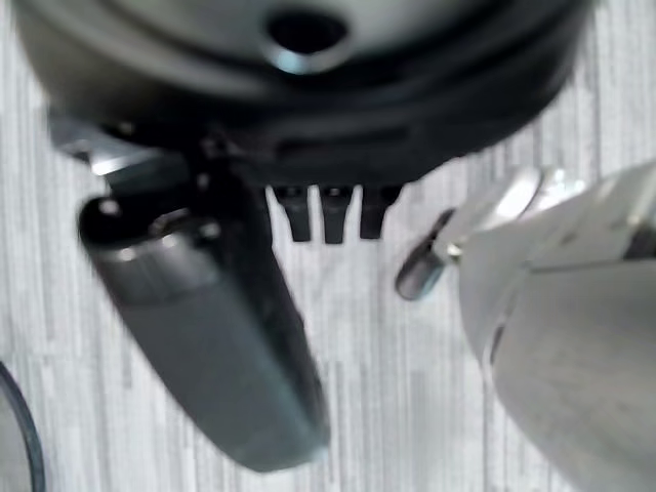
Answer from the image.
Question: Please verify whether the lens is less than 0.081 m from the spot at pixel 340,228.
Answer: no

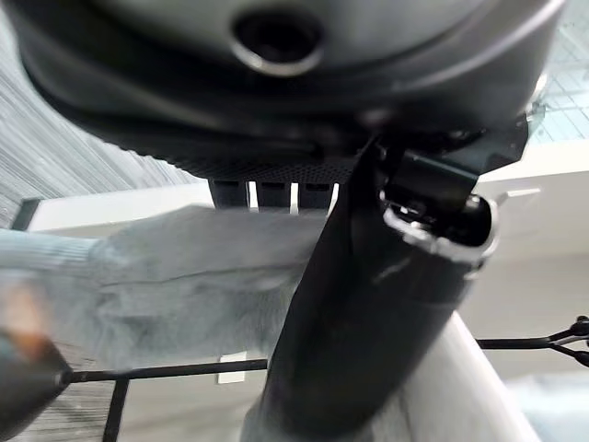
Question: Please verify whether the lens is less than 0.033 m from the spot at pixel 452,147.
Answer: no

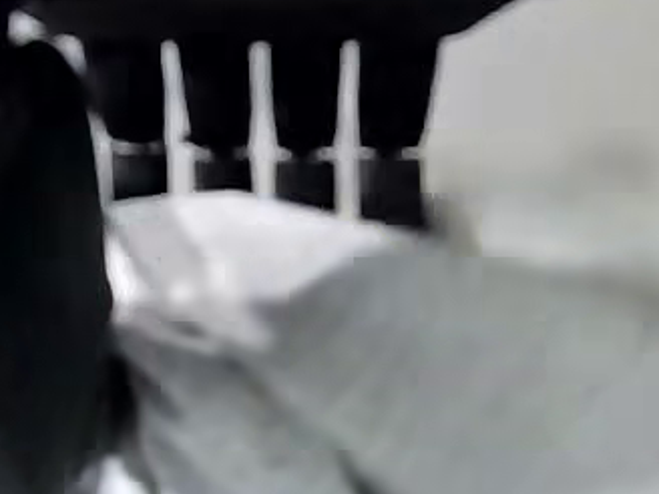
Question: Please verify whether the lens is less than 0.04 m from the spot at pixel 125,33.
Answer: no

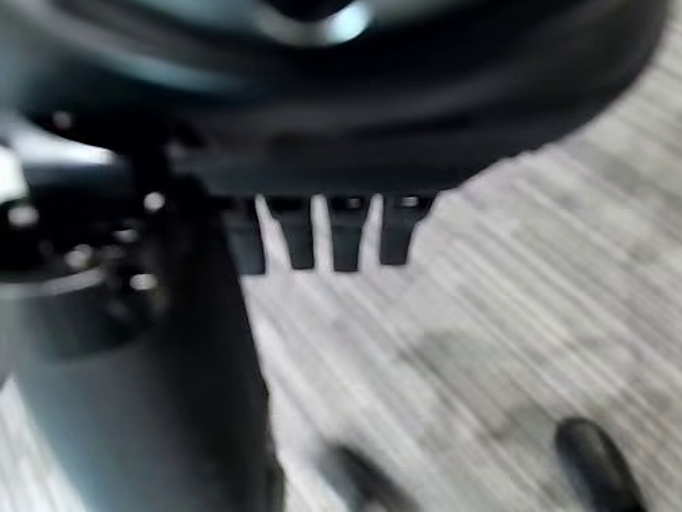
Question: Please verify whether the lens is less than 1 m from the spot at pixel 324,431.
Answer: yes

